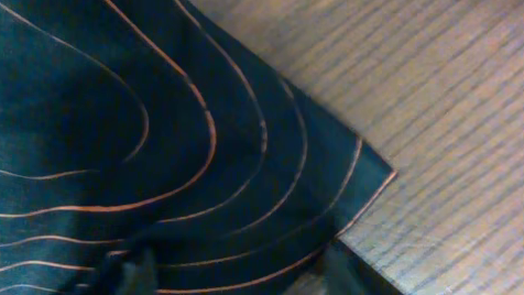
**Question:** How far apart sideways are the gripper tips and the navy garment near x=102, y=137, and in what direction? Use centimeters.
**Answer:** The left/right displacement of the navy garment near x=102, y=137 relative to the tool tip is 3.4 cm to the left.

**Question:** how much up/down does the arm need to go, in the tool frame, to face the navy garment near x=102, y=137 straight on
Use centimeters.
**Answer:** According to the wrist camera, the navy garment near x=102, y=137 sits relative to the claw's center line at 3.4 cm up.

**Question:** Find the depth of the navy garment near x=102, y=137. Use centimeters.
**Answer:** The scene depth at the navy garment near x=102, y=137 is 9.1 cm.

